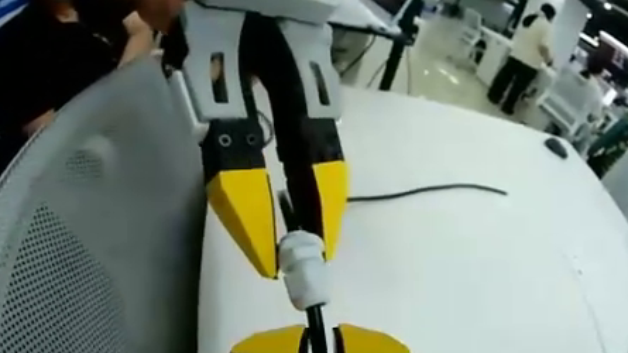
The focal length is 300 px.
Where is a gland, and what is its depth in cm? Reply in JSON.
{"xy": [304, 266], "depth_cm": 11.7}
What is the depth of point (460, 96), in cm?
298.3
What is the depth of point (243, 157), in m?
0.120
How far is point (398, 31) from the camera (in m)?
0.556
